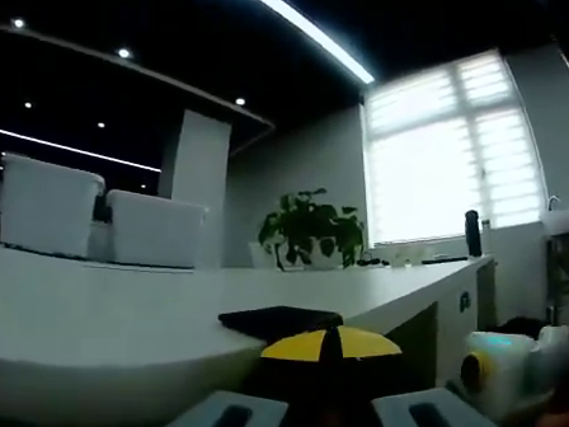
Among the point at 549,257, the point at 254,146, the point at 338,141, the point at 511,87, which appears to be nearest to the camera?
the point at 549,257

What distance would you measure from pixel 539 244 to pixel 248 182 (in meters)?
4.152

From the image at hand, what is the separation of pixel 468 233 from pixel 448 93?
1.925m

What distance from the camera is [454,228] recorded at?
6.699 ft

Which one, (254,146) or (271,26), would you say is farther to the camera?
(254,146)

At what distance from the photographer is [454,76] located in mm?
2138

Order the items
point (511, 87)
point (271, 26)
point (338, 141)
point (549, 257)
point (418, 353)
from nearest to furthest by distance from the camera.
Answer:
1. point (418, 353)
2. point (549, 257)
3. point (511, 87)
4. point (271, 26)
5. point (338, 141)

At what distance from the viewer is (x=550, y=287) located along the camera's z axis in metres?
1.199

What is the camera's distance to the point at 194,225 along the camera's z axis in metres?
0.986

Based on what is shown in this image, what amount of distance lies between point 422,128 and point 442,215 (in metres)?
0.939

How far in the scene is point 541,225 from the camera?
138.7 cm

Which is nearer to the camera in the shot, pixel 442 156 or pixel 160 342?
pixel 160 342

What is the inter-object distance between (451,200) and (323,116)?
210.9cm

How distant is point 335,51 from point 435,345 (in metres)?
2.556

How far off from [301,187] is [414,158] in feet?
5.151

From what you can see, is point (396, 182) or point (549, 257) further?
point (396, 182)

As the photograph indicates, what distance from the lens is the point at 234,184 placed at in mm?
4850

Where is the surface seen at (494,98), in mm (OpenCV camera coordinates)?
(1969, -1099, 1798)

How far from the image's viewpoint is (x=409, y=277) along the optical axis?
35.1 centimetres

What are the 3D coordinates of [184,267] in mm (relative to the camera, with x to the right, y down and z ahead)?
(-385, 205, 961)

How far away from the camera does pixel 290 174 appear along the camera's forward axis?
377.0 cm

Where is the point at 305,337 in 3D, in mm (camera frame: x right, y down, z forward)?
(7, 49, 99)

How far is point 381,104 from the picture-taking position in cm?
282.6
